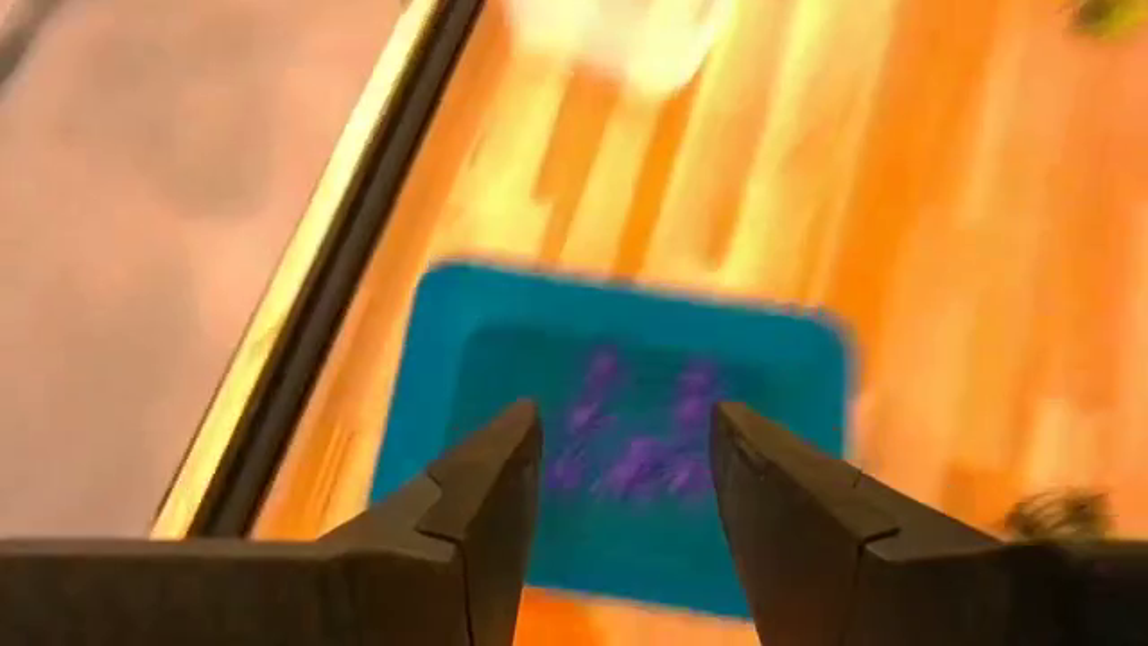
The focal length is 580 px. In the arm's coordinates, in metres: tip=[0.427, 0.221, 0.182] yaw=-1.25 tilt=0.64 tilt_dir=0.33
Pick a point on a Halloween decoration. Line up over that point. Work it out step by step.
Halloween decoration: pixel (635, 463)
Going straight down, the gripper lands at: (603, 475)
Gap right in the picture ≈ 0.016 m
Gap up in the picture ≈ 0.005 m
Picture right, in the arm's axes = (cos(yaw), sin(yaw)) = (cos(-1.25), sin(-1.25)) = (0.315, -0.949)
Picture up, in the arm's axes = (-sin(yaw), cos(yaw)) = (0.949, 0.315)
Move = gap right × picture right + gap up × picture up = 0.016 × (0.315, -0.949) + 0.005 × (0.949, 0.315) = (0.010, -0.014) m
Target = tip + move = (0.427, 0.221) + (0.010, -0.014) = (0.437, 0.207) m
Length of the move = √(0.010² + (-0.014)²) = 0.017 m
Lined up before moving (within 0.02 m)? 0.017 < 0.02, so yes
